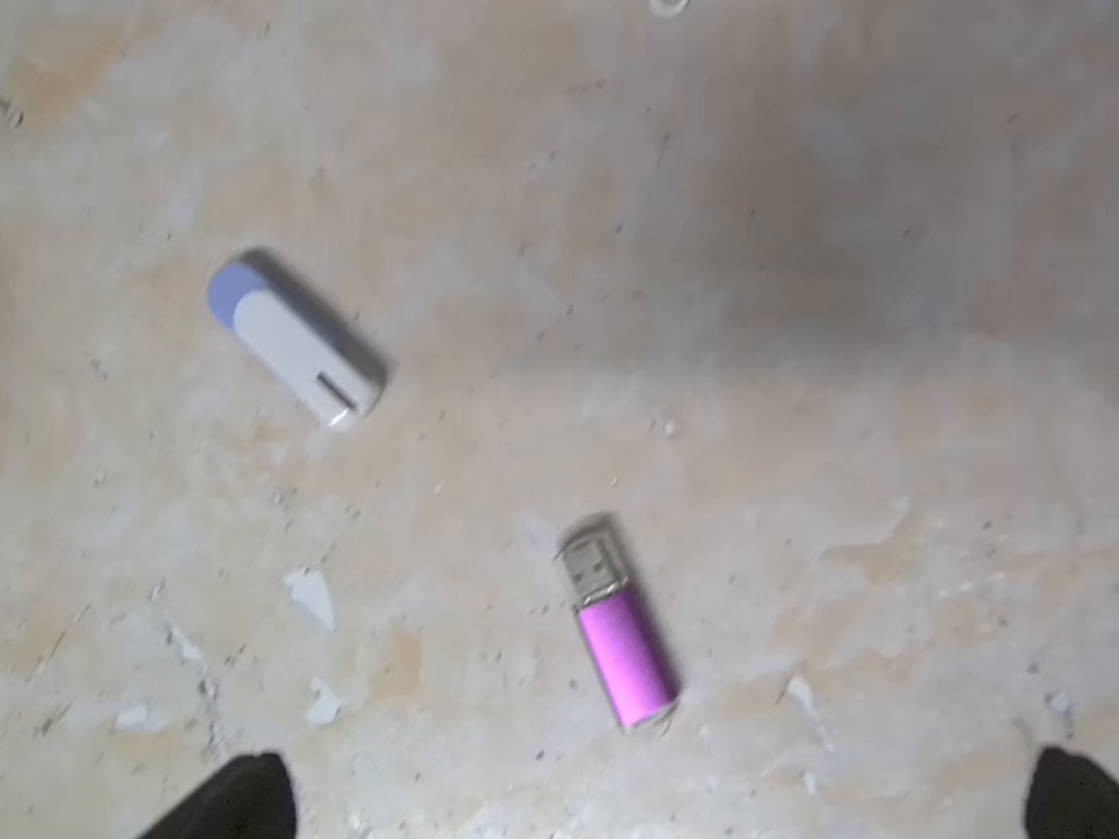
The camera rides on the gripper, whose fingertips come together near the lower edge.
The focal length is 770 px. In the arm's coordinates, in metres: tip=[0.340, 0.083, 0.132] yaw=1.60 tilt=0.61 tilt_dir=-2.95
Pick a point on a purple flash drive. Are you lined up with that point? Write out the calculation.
Purple flash drive: at (613, 618)
Spot straight below the gripper: (693, 630)
Error right in the image ≈ -0.022 m
Error up in the image ≈ 0.004 m
Image right, in the arm's axes = (cos(yaw), sin(yaw)) = (cos(1.60), sin(1.60)) = (-0.029, 1.000)
Image up, in the arm's axes = (-sin(yaw), cos(yaw)) = (-1.000, -0.029)
Move = error right · image right + error up · image up = -0.022 · (-0.029, 1.000) + 0.004 · (-1.000, -0.029) = (-0.003, -0.022) m
Goal = tip + move = (0.340, 0.083) + (-0.003, -0.022) = (0.337, 0.061) m
Length of the move = √((-0.003)² + (-0.022)²) = 0.022 m
Lined up (within 0.02 m)? 0.022 ≥ 0.02, so no
